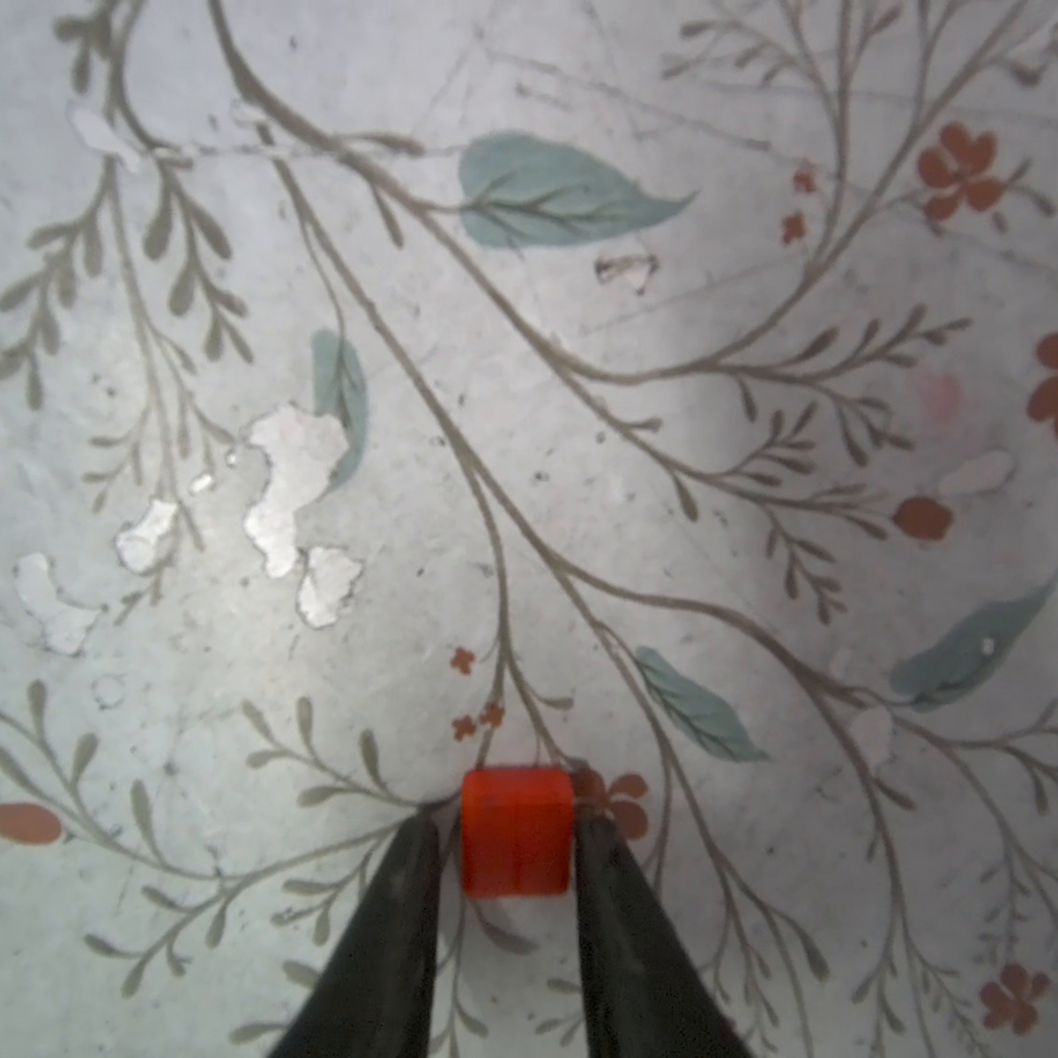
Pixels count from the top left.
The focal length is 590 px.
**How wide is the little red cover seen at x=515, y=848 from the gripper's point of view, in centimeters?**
Roughly 1.8 cm.

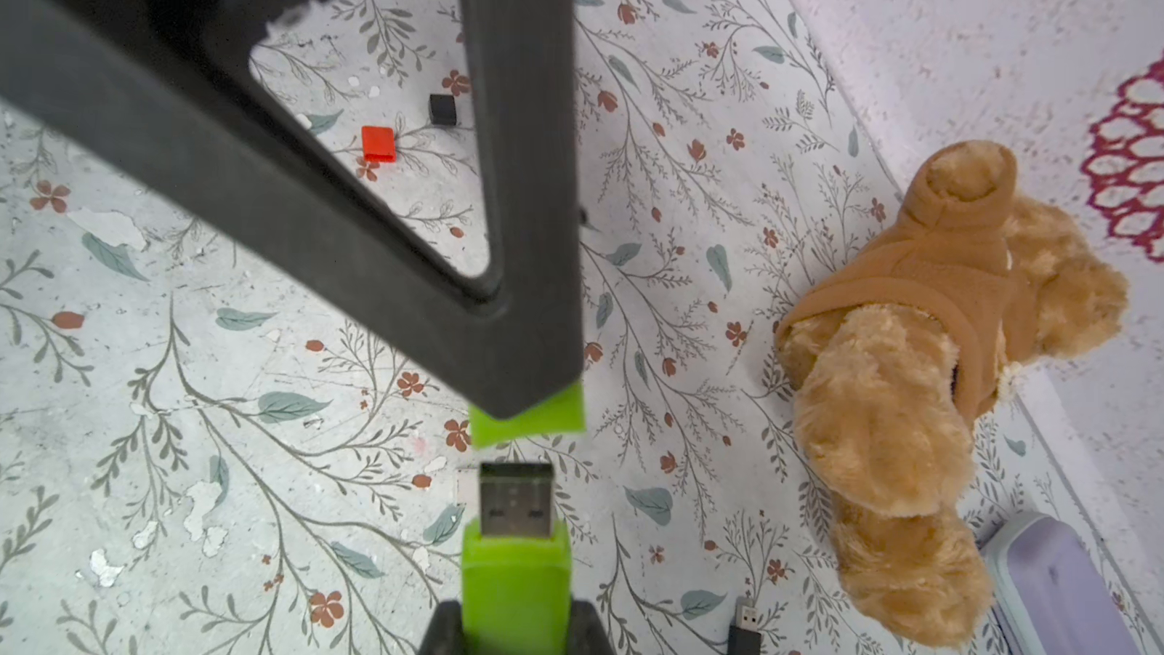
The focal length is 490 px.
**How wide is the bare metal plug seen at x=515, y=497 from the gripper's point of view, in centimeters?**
Roughly 1.3 cm.

